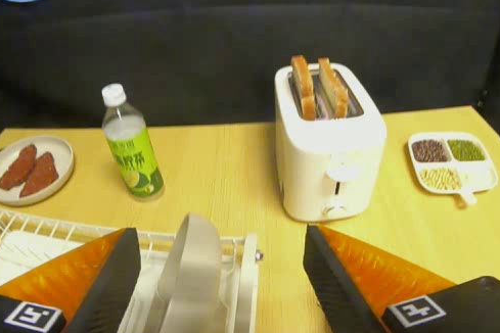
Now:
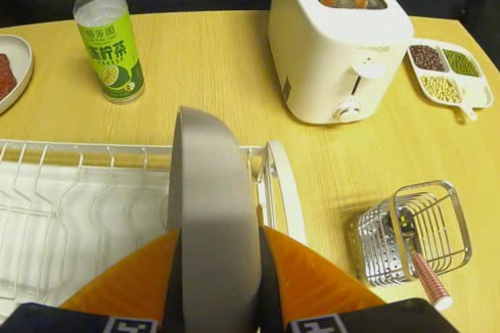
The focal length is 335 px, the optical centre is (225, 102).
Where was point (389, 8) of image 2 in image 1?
[366, 114]
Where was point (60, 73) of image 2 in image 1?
[96, 172]
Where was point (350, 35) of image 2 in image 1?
[322, 144]
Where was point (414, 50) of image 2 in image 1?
[416, 146]
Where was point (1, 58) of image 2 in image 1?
[47, 155]
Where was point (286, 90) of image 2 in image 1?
[282, 192]
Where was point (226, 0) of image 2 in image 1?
[241, 113]
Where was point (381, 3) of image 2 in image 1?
[360, 110]
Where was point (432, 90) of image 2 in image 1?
[430, 181]
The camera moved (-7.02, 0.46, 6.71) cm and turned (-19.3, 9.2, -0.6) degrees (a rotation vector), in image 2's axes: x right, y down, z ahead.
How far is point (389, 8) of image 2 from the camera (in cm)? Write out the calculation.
Same point in image 1: (366, 114)
Lens distortion: too large to triangulate
Depth by eye ≈ 32.1 cm
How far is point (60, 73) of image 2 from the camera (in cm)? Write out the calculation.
Same point in image 1: (96, 172)
Lens distortion: too large to triangulate
Depth by eye ≈ 45.0 cm
